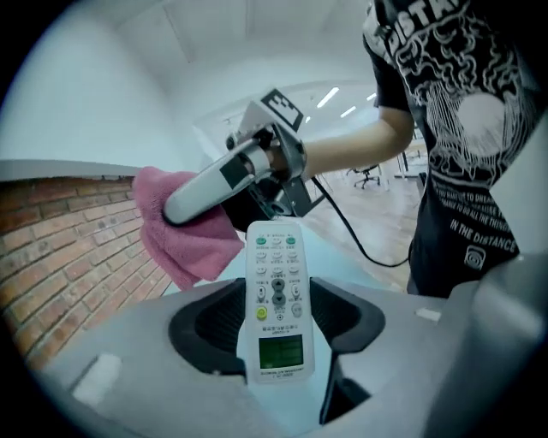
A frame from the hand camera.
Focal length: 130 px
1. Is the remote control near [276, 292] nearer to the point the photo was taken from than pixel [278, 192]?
Yes.
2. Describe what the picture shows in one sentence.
A gripper with dark fingers holds a white remote control in front of the camera, while a person in a black printed T-shirt stands at the right with another device gripping a pink cloth near a brick wall.
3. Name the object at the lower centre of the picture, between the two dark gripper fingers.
a white remote control
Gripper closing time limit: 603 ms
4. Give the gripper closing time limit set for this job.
603 ms
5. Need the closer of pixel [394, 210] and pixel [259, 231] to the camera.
Pixel [259, 231].
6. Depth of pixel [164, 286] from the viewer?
51 cm.
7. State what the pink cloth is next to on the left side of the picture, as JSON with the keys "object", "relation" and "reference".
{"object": "pink cloth", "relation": "next to", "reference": "brick wall"}
